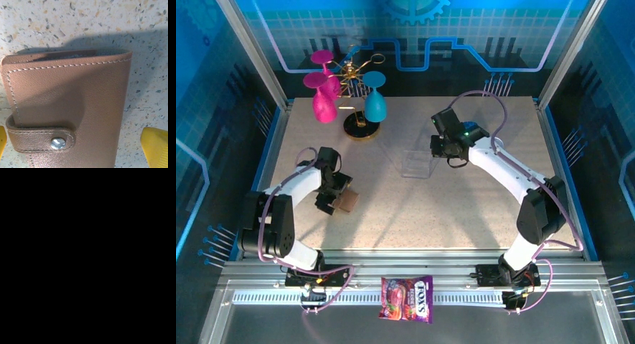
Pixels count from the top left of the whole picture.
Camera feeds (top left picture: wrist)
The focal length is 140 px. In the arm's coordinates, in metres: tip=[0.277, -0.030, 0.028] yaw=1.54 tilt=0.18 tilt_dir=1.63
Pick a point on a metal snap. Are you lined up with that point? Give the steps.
Metal snap: at (57, 142)
Where the gripper would land: (72, 133)
Gap right in the picture ≈ -0.010 m
Gap up in the picture ≈ 0.005 m, after correcting for the viewing angle (in raw pixels, the point is below the landing spot)
Picture right, in the arm's axes = (cos(yaw), sin(yaw)) = (cos(1.54), sin(1.54)) = (0.031, 1.000)
Picture up, in the arm's axes = (-sin(yaw), cos(yaw)) = (-1.000, 0.031)
Move = gap right × picture right + gap up × picture up = -0.010 × (0.031, 1.000) + 0.005 × (-1.000, 0.031) = (-0.005, -0.010) m
Goal = tip + move = (0.277, -0.030) + (-0.005, -0.010) = (0.272, -0.040) m
Distance to move = √((-0.005)² + (-0.010)²) = 0.011 m
Lined up (within 0.02 m)? 0.011 < 0.02, so yes
